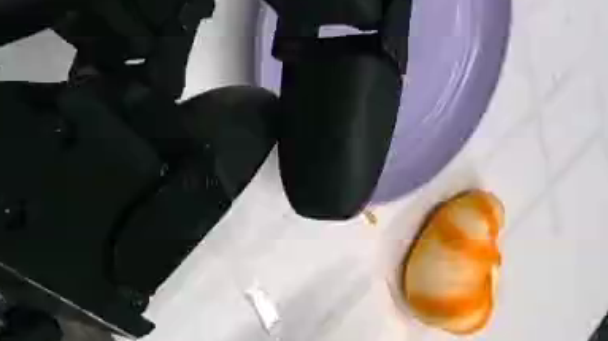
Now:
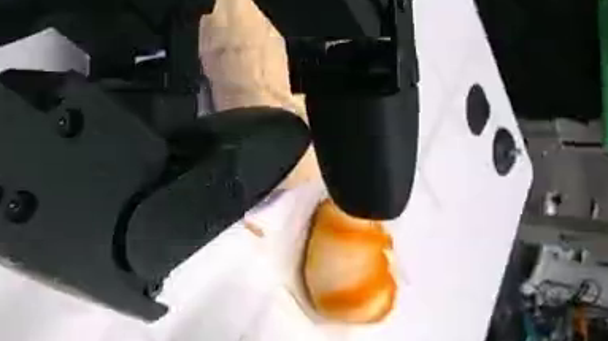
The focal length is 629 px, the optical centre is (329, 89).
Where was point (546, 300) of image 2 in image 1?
out of view
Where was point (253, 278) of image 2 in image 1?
[355, 261]
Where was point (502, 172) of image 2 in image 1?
out of view
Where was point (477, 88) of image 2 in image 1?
out of view
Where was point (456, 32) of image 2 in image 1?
out of view
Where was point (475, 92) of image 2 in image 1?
out of view
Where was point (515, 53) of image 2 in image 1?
out of view
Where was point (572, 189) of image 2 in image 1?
out of view
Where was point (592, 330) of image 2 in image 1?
out of view
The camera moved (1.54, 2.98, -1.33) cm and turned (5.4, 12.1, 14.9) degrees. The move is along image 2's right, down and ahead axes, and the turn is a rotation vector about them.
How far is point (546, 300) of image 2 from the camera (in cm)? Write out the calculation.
In image 1: out of view, so can't triangulate
Depth: about 201.6 cm
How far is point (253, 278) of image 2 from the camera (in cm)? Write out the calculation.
In image 1: (355, 261)
Lens distortion: small
Without the rotation = (355, 261) rotated by (-5.4, -12.1, -14.9) degrees = (275, 332)
Disparity in y = 332 - 278 = 54 px
Pixels from centre = 332 - 89 = 243 px
Depth = (focal length * move down - pixels from centre * move ahead) / disparity = (629 * 2.98 - 243 * (-1.33)) / 54 = (1874.42 - (-323.19)) / 54 = 2197.61 / 54 = 40.7 cm
